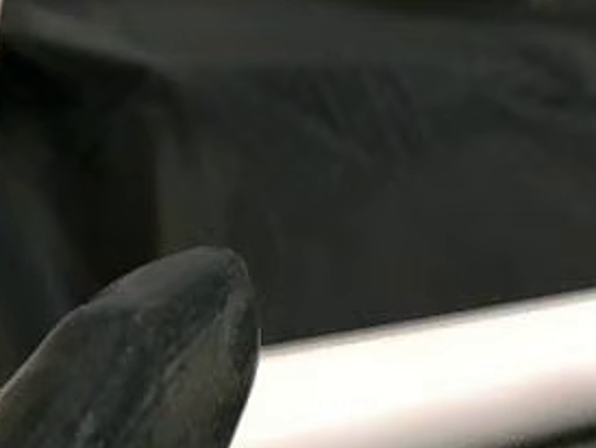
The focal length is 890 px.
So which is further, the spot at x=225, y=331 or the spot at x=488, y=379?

the spot at x=488, y=379

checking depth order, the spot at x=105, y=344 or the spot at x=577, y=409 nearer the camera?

the spot at x=105, y=344

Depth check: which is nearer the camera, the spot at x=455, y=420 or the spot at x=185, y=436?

the spot at x=185, y=436

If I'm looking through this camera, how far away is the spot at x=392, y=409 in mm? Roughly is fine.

roughly 185 mm

